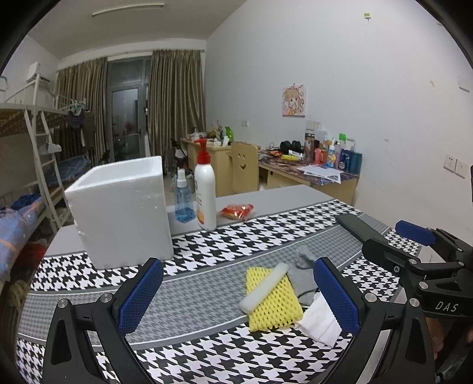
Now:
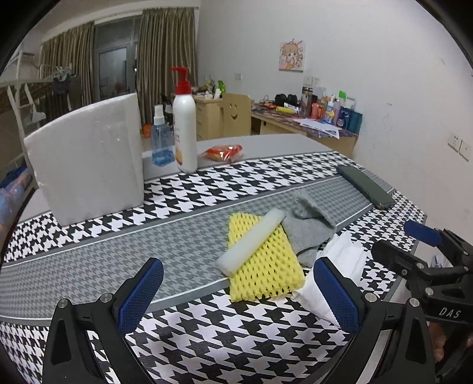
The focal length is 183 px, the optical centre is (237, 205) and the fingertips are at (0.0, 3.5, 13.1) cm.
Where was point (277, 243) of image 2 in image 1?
[283, 289]
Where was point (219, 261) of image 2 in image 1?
[240, 303]
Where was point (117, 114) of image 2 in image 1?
[155, 187]
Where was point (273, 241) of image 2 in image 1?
[280, 287]
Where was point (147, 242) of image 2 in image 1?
[181, 289]
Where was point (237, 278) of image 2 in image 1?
[254, 314]
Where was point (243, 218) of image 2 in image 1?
[257, 270]
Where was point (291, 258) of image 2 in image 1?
[293, 300]
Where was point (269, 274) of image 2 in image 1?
[277, 311]
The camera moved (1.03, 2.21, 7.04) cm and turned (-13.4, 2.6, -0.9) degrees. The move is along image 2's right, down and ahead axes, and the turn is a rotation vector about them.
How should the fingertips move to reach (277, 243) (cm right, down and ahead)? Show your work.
In image 1: (283, 289)
Lens distortion: too large to triangulate
Depth ~ 19.2 cm
Right of the camera ~ 4.3 cm
Down from the camera ~ 4.1 cm
From the fingertips = (right, down, depth) - fingertips = (4.3, 4.1, 19.2) - (0.0, 3.5, 13.1) = (4.3, 0.6, 6.1) cm
Between the fingers? no
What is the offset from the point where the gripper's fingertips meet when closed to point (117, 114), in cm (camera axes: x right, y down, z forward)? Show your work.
In image 1: (155, 187)
Lens distortion: too large to triangulate
Depth ~ 16.1 cm
Right of the camera ~ -14.2 cm
Down from the camera ~ -10.8 cm
From the fingertips = (right, down, depth) - fingertips = (-14.2, -10.8, 16.1) - (0.0, 3.5, 13.1) = (-14.2, -14.3, 3.0) cm
Between the fingers? no
